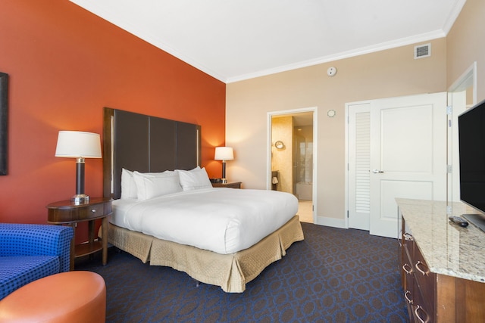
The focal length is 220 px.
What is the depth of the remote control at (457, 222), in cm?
132.1
